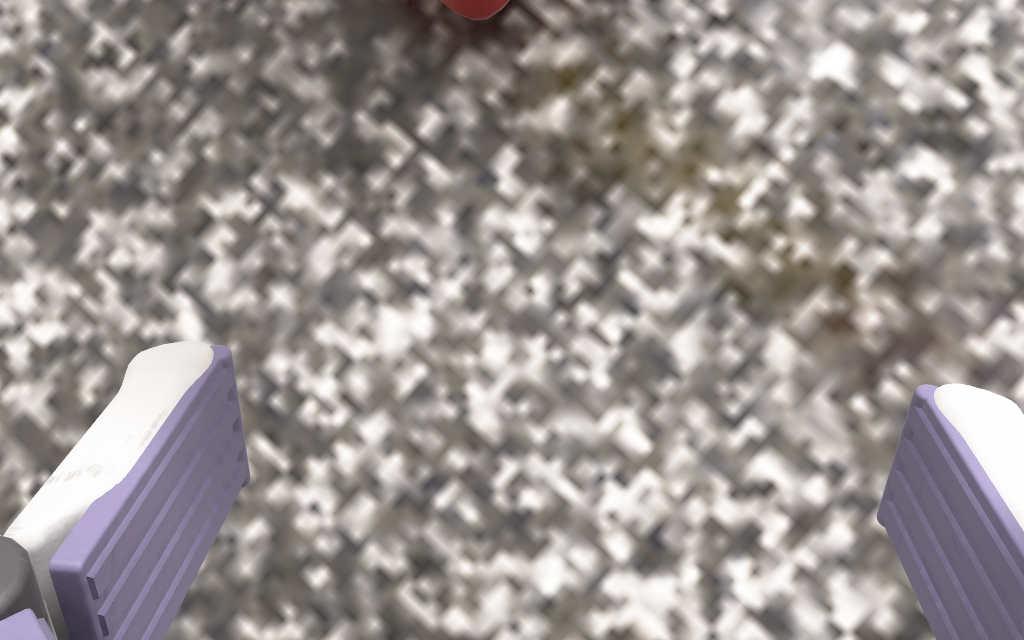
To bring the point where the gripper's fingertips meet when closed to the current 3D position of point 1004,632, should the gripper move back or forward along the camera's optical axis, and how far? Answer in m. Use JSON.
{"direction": "back", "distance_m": 0.035}

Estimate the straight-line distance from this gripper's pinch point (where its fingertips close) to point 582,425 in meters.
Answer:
0.058

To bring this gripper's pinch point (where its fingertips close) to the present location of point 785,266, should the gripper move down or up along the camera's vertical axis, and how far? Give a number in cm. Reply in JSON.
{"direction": "up", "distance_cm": 2.7}

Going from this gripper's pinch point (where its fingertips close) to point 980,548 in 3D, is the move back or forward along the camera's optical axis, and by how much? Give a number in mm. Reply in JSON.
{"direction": "back", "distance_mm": 29}

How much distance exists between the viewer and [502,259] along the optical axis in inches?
7.80

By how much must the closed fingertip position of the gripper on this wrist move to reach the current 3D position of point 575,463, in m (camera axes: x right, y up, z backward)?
(0.006, -0.014, -0.057)

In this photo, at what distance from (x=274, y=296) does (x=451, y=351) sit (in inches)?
1.67

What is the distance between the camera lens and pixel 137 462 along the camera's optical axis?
10.7cm

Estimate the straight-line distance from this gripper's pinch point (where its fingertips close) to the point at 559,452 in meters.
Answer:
0.059

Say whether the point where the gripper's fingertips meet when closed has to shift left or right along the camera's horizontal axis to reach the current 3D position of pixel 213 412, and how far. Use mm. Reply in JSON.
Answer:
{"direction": "left", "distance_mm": 48}

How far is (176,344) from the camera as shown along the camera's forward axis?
0.129 meters

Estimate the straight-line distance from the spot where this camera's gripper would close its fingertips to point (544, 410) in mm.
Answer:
59

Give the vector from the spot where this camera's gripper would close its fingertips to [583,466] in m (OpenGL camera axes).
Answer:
(0.007, -0.015, -0.056)

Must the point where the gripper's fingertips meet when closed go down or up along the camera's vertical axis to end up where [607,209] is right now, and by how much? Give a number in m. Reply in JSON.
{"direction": "up", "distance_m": 0.040}

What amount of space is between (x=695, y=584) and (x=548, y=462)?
0.128 ft

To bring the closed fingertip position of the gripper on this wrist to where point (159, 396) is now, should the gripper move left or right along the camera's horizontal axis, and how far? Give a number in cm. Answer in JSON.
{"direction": "left", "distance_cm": 5.3}

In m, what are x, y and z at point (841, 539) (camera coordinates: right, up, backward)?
(0.067, -0.045, -0.184)

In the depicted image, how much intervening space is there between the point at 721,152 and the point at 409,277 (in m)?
0.073

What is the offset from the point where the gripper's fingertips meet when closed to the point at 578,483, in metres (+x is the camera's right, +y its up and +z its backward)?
(0.006, -0.018, -0.056)

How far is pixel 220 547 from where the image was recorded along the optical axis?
199mm
